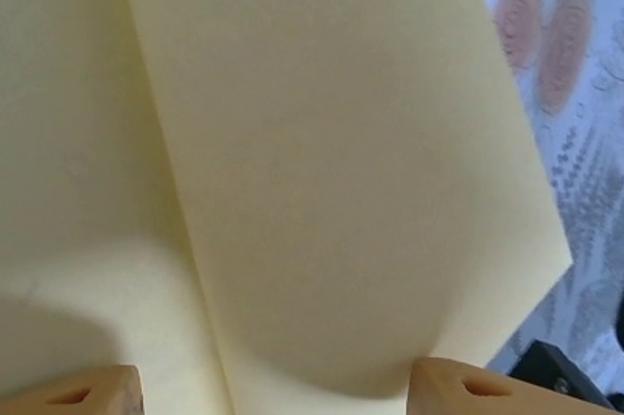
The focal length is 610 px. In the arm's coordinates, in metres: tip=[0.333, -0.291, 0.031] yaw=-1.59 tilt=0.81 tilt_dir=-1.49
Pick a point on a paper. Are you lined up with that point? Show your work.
Paper: pixel (368, 201)
Going straight down, the gripper lands at: (213, 350)
Offset right in the picture ~ 0.022 m
Offset up in the picture ~ 0.025 m
Picture right, in the arm's axes = (cos(yaw), sin(yaw)) = (cos(-1.59), sin(-1.59)) = (-0.019, -1.000)
Picture up, in the arm's axes = (-sin(yaw), cos(yaw)) = (1.000, -0.019)
Move = offset right * picture right + offset up * picture up = 0.022 * (-0.019, -1.000) + 0.025 * (1.000, -0.019) = (0.025, -0.022) m
New position = tip + move = (0.333, -0.291) + (0.025, -0.022) = (0.358, -0.313) m
Distance to move = sqrt(0.025**2 + (-0.022)**2) = 0.033 m
Lined up (within 0.02 m)? 0.033 >= 0.02, so no
